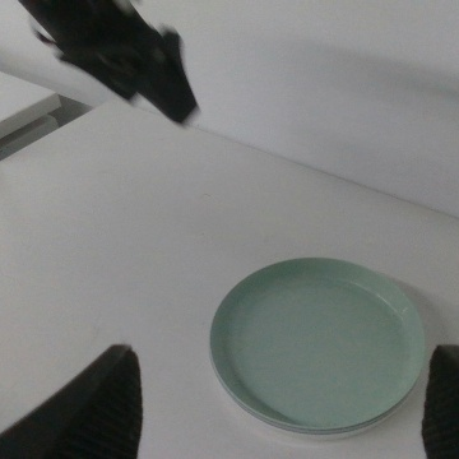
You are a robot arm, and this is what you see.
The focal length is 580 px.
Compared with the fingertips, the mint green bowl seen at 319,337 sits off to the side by 5.0 cm right.
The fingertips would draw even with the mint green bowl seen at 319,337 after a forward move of 35.5 cm.
